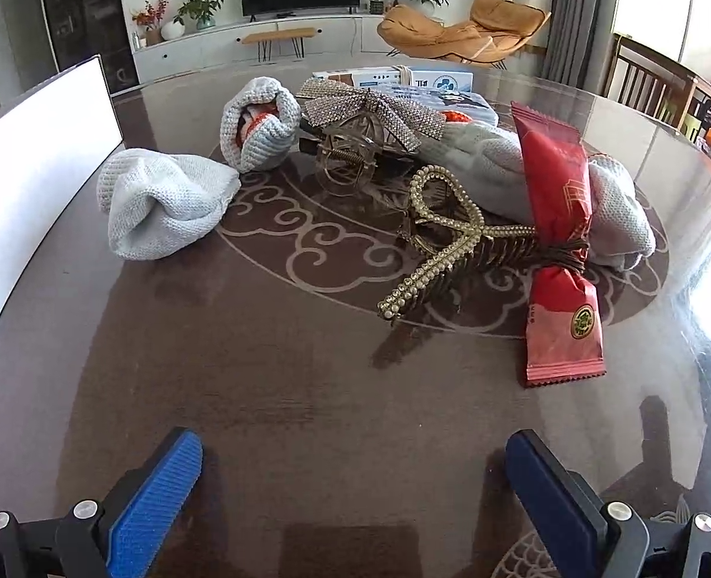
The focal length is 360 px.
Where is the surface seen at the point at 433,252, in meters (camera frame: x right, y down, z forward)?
(0.035, -0.017, 0.161)

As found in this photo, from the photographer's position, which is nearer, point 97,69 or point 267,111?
point 267,111

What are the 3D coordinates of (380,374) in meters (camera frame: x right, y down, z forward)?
(0.009, 0.031, 0.132)

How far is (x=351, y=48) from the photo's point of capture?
2.251 meters

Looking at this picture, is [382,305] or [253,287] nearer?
[382,305]

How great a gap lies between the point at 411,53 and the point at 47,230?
1.810 meters

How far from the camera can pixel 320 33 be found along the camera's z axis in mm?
2156

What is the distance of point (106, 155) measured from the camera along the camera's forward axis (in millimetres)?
276

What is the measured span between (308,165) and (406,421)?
180mm

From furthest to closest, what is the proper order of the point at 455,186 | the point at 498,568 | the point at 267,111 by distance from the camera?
1. the point at 267,111
2. the point at 455,186
3. the point at 498,568

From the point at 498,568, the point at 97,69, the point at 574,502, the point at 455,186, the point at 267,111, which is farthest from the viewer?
the point at 97,69

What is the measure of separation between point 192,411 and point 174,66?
122.05 inches

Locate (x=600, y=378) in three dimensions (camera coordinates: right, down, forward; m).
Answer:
(0.107, 0.036, 0.129)

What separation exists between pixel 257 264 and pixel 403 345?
8.0 cm

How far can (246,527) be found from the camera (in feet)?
0.304

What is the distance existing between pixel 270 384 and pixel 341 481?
45mm

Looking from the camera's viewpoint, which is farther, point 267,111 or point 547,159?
point 267,111

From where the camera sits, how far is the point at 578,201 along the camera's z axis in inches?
4.98

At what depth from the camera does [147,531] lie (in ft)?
0.209

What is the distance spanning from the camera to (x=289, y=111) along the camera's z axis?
0.616 feet

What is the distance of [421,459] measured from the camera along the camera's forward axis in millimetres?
110

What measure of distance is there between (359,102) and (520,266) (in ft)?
0.415

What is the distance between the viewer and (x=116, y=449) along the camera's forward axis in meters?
0.106
